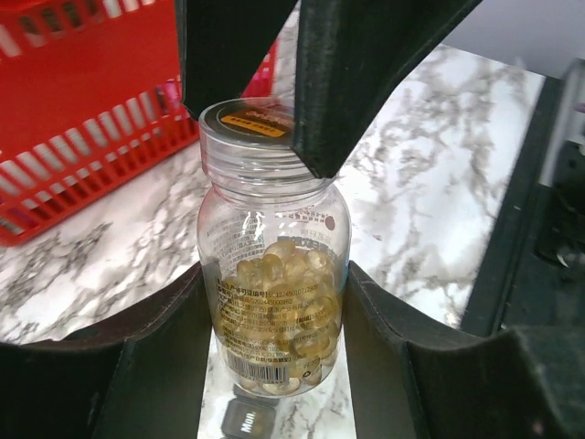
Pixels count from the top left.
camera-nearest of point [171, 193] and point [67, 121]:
Point [67, 121].
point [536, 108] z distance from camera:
52 centimetres.
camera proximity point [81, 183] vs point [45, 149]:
Point [45, 149].
